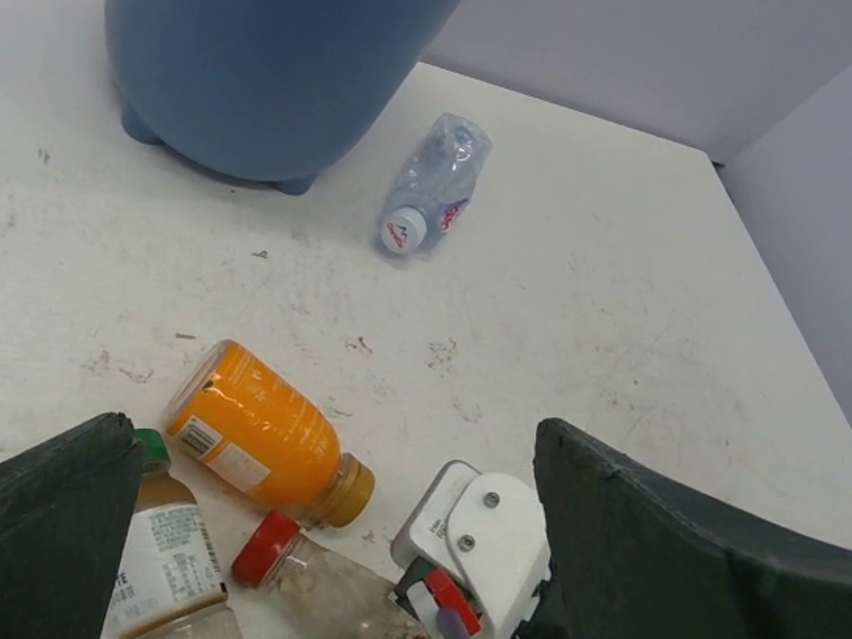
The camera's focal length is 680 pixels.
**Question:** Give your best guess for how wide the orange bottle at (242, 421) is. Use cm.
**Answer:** 5.9 centimeters

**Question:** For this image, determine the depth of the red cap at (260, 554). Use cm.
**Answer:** 33.9 centimeters

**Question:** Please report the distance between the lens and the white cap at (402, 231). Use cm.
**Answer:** 50.6 centimeters

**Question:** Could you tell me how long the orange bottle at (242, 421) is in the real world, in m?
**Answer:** 0.118 meters

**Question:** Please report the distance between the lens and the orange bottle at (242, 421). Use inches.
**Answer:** 13.5 inches

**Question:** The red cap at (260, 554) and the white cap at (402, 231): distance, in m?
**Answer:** 0.268 meters

